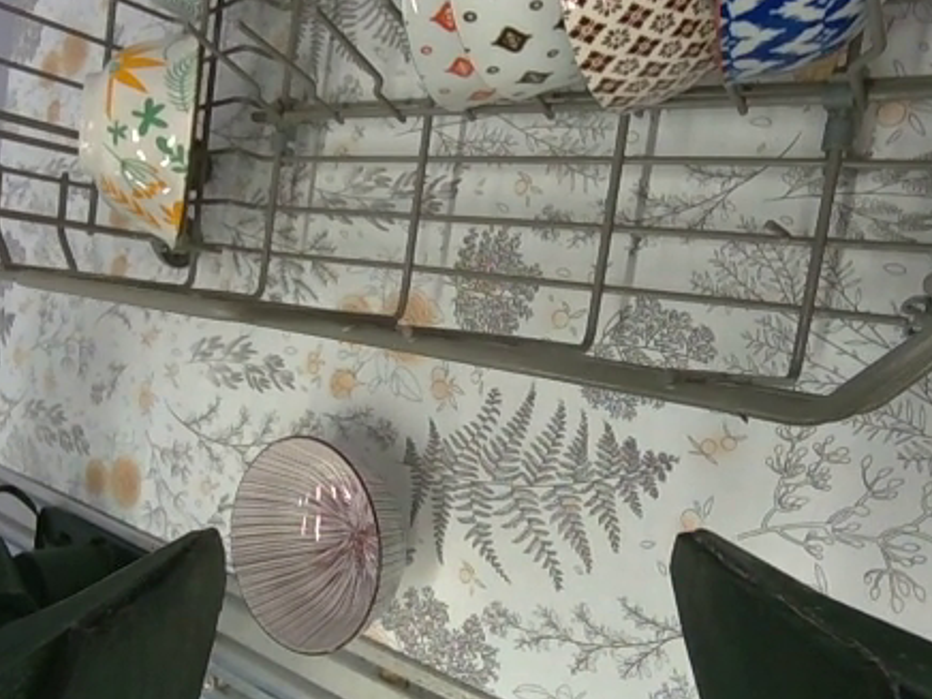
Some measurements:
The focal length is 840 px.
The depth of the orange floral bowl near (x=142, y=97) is 42.6 centimeters.
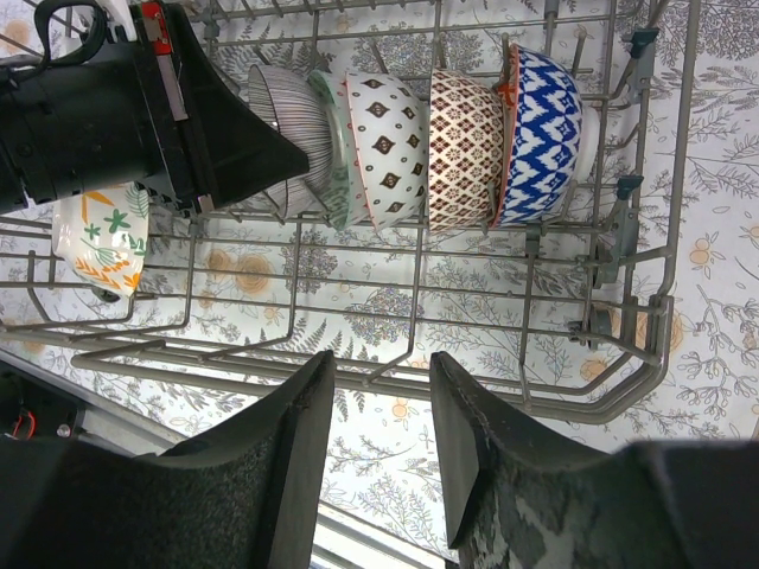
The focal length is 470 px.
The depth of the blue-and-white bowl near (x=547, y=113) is 25.5 centimeters.
